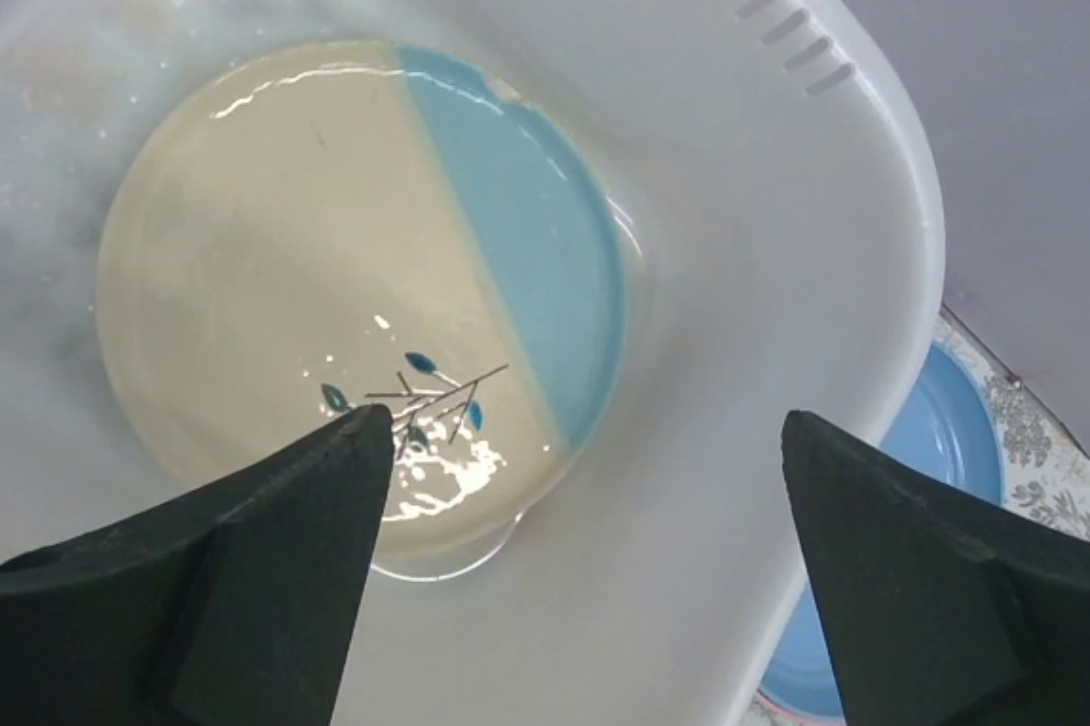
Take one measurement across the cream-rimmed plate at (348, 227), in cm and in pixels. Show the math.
Real size ≈ 21.2 cm
Edge pixels: (119, 194), (612, 382)
Size in pixels = √((612 − 119)² + (382 − 194)²) = 528 px
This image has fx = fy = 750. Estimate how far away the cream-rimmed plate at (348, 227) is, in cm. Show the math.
Distance = focal length × real size ÷ size in pixels = 750 × 21.2 ÷ 528 = 30.1 cm
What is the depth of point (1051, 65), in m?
0.277
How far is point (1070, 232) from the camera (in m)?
0.346
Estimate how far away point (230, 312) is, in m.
0.293
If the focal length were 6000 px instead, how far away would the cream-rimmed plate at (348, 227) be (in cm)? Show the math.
Distance = focal length × real size ÷ size in pixels = 6000 × 21.2 ÷ 528 = 240.9 cm
